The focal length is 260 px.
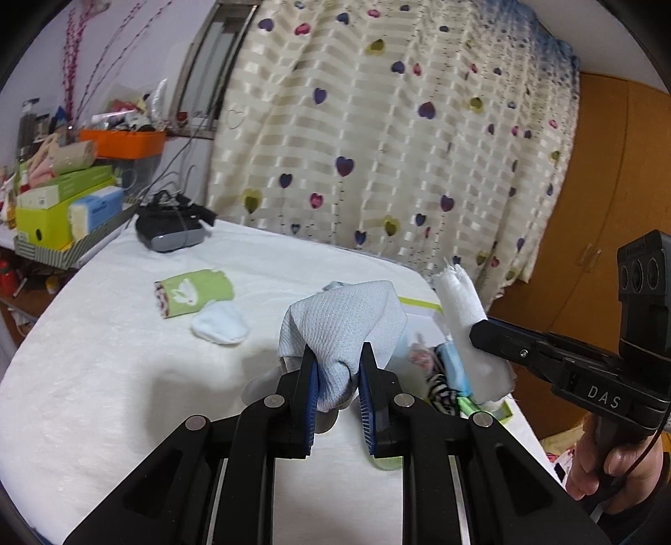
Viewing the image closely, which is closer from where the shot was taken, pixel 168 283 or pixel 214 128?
pixel 168 283

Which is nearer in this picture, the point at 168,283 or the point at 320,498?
the point at 320,498

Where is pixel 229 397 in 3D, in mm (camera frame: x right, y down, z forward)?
(-109, 118, 233)

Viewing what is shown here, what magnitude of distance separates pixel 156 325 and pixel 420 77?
0.906 m

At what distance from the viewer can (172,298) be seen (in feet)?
0.920

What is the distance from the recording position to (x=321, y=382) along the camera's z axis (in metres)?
0.104

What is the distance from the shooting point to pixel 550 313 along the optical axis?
2.602 ft

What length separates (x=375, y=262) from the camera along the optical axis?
666 millimetres

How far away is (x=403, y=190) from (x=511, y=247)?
0.546 m

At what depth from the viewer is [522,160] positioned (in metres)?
0.771

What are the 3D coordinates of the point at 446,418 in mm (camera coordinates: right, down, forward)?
(35, 43, 69)

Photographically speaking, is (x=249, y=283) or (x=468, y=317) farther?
(x=249, y=283)

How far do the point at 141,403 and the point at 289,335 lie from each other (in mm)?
202

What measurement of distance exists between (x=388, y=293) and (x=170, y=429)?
0.226m

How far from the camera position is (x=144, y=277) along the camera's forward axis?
328 mm

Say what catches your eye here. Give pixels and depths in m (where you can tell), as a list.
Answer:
- white-covered table (105, 377)
- orange tray (121, 142)
- pale blue knitted sock (344, 323): 0.112 m
- small white-and-blue sock (220, 323): 0.266 m
- green rabbit-print cloth (193, 291): 0.308 m
- dark headset (172, 230): 0.392 m

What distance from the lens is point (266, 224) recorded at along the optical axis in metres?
0.739

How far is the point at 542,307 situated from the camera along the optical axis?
0.834 m
